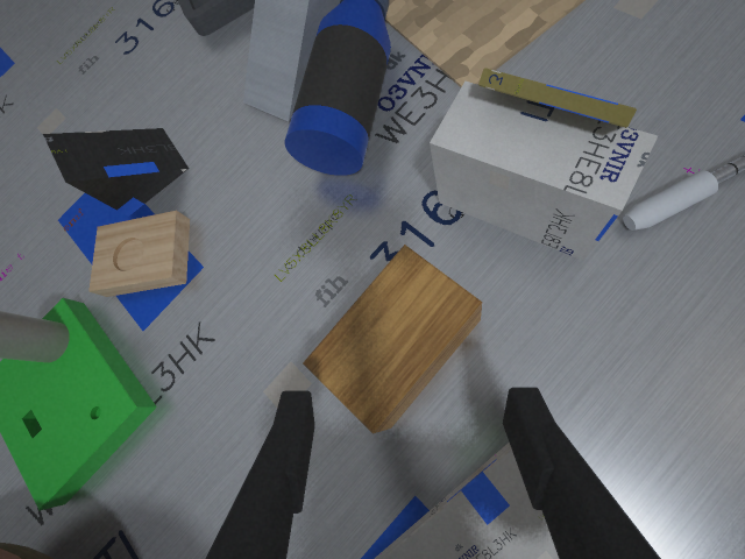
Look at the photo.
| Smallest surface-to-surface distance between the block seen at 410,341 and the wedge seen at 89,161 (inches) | 6.9 |
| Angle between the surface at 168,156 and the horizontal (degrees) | 41 |
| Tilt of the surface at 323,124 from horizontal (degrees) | 16 |
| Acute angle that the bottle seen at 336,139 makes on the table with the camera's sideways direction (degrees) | 78 |
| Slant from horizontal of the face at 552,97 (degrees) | 40 |
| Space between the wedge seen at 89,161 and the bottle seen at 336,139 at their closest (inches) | 3.6 |
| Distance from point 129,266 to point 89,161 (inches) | 2.8 |
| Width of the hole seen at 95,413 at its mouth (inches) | 0.3 |
